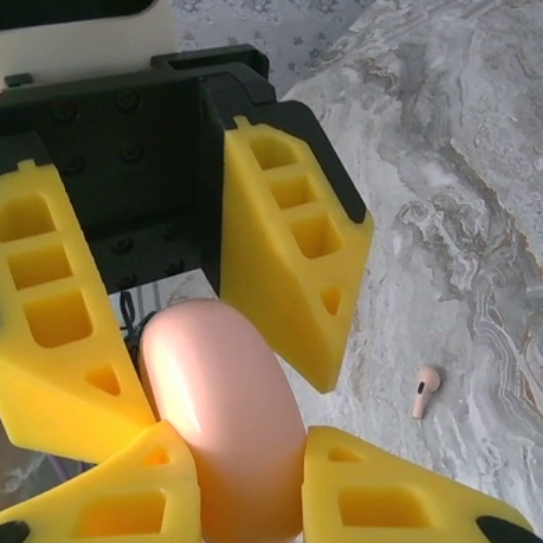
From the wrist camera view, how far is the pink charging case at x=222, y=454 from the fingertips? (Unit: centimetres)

1.5cm

